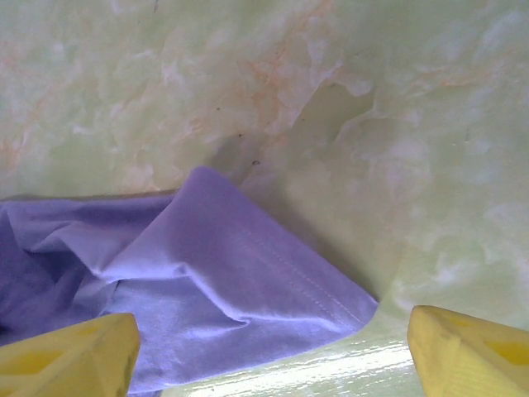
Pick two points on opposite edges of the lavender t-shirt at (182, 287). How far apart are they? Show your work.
True size ≈ 11.5 cm
Edges: (166, 194), (198, 379)
Apparent size = √((198 − 166)² + (379 − 194)²) = 188 px
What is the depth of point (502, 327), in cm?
7.5
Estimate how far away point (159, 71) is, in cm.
21.0
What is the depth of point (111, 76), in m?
0.219
